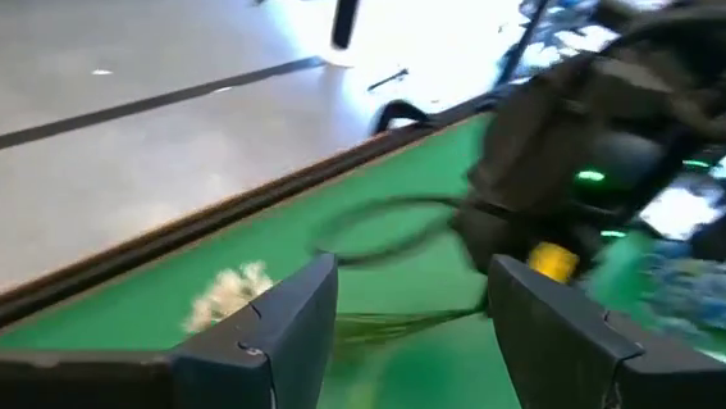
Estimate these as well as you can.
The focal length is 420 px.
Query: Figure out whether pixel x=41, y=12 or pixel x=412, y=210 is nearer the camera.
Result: pixel x=412, y=210
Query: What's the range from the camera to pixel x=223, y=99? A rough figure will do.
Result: approx. 1.9 meters
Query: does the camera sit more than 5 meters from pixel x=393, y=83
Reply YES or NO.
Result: NO
